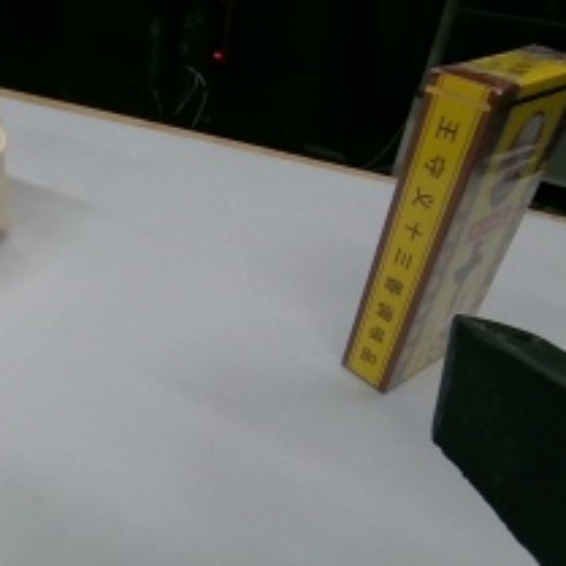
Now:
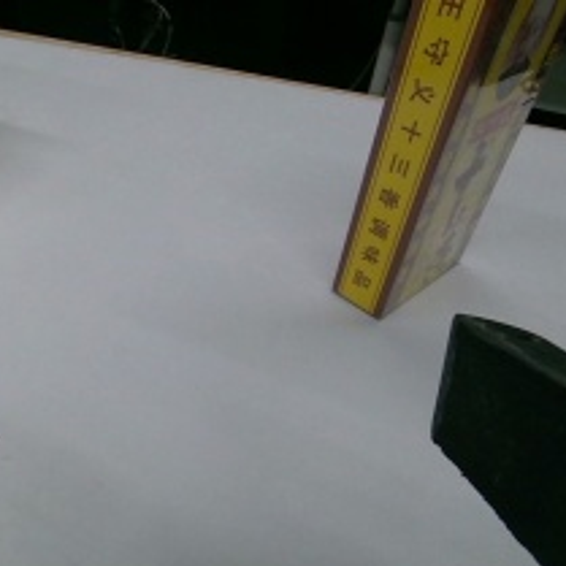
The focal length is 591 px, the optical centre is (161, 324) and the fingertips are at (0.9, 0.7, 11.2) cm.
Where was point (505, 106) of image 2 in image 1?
[499, 211]
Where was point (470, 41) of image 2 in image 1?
[464, 160]
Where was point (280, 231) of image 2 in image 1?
[296, 306]
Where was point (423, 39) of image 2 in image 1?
[424, 155]
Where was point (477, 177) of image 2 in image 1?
[476, 270]
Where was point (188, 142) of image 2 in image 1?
[215, 217]
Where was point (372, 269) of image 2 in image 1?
[378, 347]
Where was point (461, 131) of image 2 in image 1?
[457, 233]
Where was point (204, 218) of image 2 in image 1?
[226, 289]
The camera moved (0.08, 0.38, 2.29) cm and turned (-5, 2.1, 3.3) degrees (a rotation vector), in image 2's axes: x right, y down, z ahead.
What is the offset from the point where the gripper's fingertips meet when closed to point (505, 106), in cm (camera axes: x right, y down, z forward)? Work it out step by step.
Match in image 1: (499, 211)
Lens distortion: small
Corrected for the turn = (499, 211) rotated by (5, -2.1, -3.3) degrees = (469, 140)
Shift in x = 469 - 505 = -36 px
Pixels from centre = 469 - 161 = 308 px
Depth = (focal length * move right - pixels from centre * move ahead) / shift = (591 * 0.08 - 308 * 2.29) / (-36) = (47.28 - 705.32) / (-36) = -658.04 / (-36) = 18.3 cm
Right of the camera ≈ 10.8 cm
Down from the camera ≈ -6.8 cm
From the fingertips = (right, down, depth) - fingertips = (10.8, -6.8, 18.3) - (0.9, 0.7, 11.2) = (9.9, -7.5, 7.1) cm
Between the fingers? no
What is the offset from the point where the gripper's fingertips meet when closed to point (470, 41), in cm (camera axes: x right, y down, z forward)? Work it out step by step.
Match in image 1: (464, 160)
Lens distortion: small
Corrected for the turn = (464, 160) rotated by (5, -2.1, -3.3) degrees = (434, 89)
Shift in y = 89 - 41 = 48 px
Pixels from centre = 89 - 324 = -235 px
Depth = (focal length * move down - pixels from centre * move ahead) / shift = (591 * 0.38 - (-235) * 2.29) / 48 = (224.58 - (-538.15)) / 48 = 762.73 / 48 = 15.9 cm
Right of the camera = (x - centre x) * depth / focal length = (470 - 161) * 15.9 / 591 = 8.3 cm
Down from the camera = (y - centre y) * depth / focal length = (41 - 324) * 15.9 / 591 = -7.6 cm
From the fingertips = (right, down, depth) - fingertips = (8.3, -7.6, 15.9) - (0.9, 0.7, 11.2) = (7.4, -8.3, 4.7) cm
Between the fingers? no
